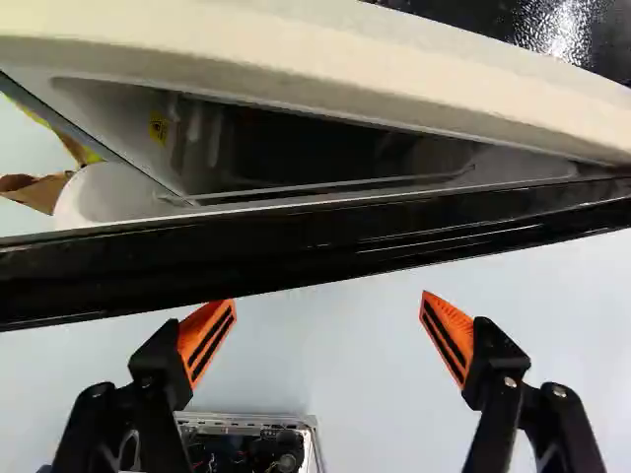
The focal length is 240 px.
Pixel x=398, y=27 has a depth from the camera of 0.127 m.
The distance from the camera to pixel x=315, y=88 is 0.124 m.
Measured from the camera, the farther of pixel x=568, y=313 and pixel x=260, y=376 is pixel x=568, y=313.
